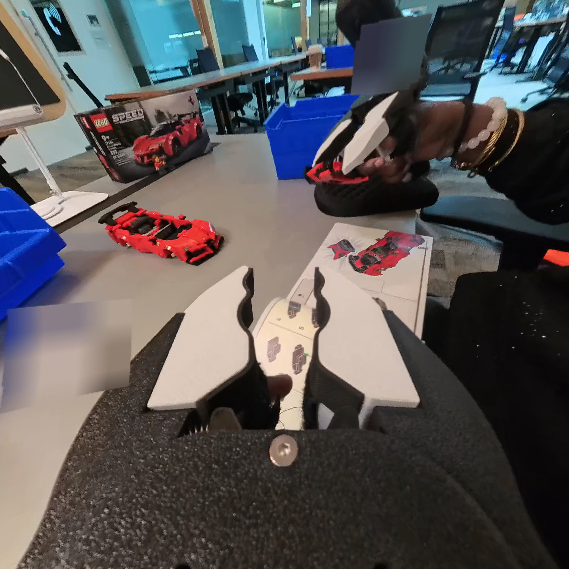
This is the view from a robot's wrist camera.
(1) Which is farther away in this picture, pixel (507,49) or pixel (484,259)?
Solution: pixel (507,49)
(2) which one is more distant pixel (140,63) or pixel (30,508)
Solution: pixel (140,63)
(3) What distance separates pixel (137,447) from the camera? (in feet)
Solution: 0.2 ft
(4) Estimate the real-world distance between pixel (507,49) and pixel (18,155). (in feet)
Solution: 26.2 ft
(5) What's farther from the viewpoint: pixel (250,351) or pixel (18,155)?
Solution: pixel (18,155)
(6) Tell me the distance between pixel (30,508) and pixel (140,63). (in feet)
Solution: 21.0 ft
